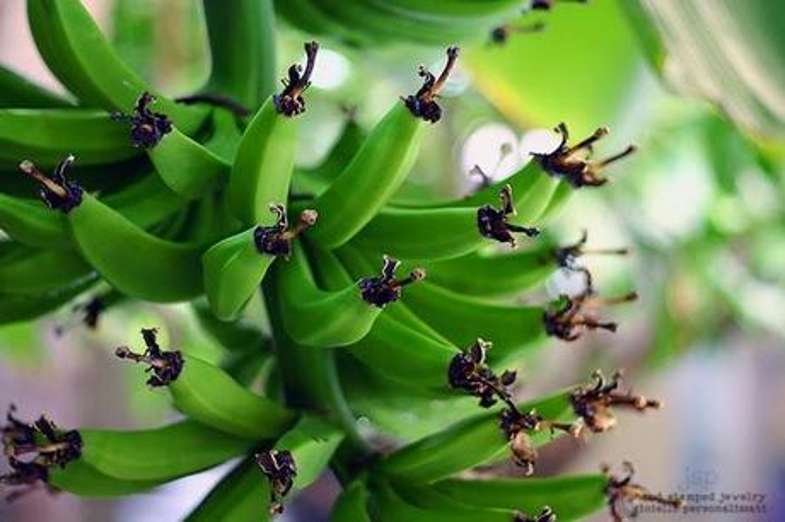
The green banana at (381, 162) has a depth from the camera of 0.910 m.
The surface at (69, 446) lies at roughly 0.924 m from the camera.
The range from the camera to the surface at (147, 183) is 1.001 m.
The camera is separated from the surface at (760, 46) by 1.125 m.
In the real scene, the surface at (69, 446) and the green banana at (381, 162) are separated by 0.233 m, point to point.
The image puts the surface at (69, 265) at a depth of 0.985 m.
